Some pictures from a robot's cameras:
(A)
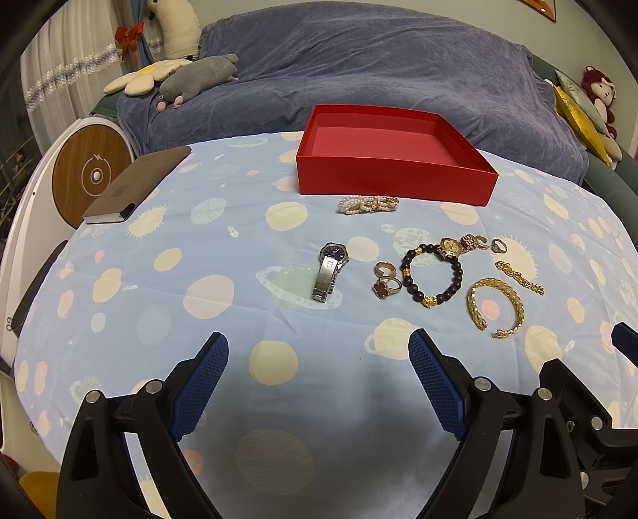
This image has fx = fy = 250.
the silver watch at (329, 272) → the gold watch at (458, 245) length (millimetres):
130
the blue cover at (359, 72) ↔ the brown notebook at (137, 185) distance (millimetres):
1028
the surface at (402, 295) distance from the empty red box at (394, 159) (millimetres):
139
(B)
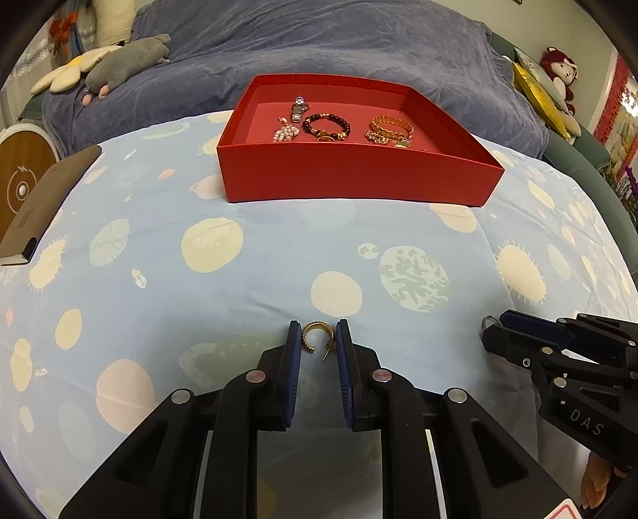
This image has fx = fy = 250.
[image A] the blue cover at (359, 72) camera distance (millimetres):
843
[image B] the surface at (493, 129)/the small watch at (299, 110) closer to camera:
small watch at (299, 110)
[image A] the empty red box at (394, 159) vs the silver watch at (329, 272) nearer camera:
silver watch
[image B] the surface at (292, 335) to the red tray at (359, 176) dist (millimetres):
123
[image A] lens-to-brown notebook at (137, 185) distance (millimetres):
313
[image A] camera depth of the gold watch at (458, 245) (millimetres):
208
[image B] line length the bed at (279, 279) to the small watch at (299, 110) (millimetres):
240
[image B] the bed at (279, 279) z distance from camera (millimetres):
144
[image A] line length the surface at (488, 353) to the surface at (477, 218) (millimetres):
165
